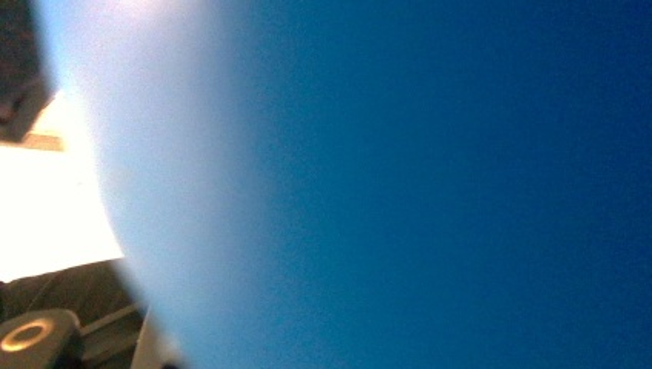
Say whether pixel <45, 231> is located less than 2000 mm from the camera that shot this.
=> yes
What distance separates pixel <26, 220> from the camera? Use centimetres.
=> 118.0 cm
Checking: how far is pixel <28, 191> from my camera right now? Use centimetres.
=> 126.6 cm
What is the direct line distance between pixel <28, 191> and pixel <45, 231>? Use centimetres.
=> 24.3 cm
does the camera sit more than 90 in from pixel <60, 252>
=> no
